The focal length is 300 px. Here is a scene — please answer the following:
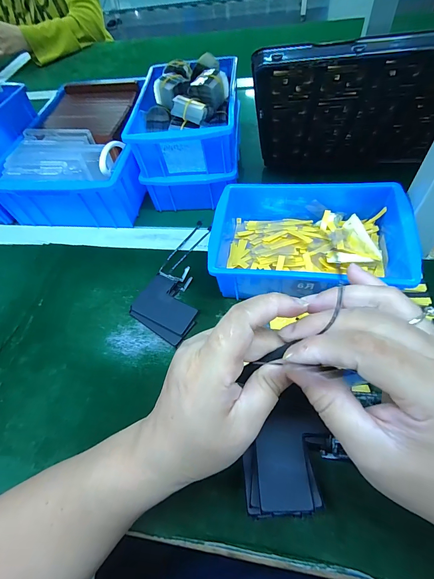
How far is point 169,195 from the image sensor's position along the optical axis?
1.389ft

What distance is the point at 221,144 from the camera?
1.149 ft

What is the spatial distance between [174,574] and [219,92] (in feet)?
1.896

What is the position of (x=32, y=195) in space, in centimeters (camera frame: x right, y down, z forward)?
(-25.0, -12.7, 40.1)

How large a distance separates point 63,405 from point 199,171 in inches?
12.38

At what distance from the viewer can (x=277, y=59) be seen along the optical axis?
242 mm

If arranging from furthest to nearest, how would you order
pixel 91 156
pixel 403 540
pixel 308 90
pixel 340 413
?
pixel 91 156, pixel 308 90, pixel 403 540, pixel 340 413

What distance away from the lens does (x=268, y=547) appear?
0.226 m

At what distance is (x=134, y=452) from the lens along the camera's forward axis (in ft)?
0.590

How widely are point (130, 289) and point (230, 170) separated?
0.657ft

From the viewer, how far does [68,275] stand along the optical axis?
1.321ft

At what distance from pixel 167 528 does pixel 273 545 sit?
84 millimetres

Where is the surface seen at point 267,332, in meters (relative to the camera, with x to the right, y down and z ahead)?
(0.030, 0.025, 0.175)

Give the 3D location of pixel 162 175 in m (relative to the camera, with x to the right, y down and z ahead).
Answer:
(-0.072, -0.151, 0.392)

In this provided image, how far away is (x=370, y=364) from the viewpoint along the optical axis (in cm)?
12.7

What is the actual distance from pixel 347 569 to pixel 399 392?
0.185 m

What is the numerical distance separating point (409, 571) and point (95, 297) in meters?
0.386

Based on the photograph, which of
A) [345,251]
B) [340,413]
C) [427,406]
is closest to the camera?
[427,406]

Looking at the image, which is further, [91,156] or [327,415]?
[91,156]

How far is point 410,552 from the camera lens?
0.217 m

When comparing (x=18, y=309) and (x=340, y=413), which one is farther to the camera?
(x=18, y=309)

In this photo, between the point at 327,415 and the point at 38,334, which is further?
the point at 38,334

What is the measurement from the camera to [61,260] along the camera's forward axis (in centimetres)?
42.0
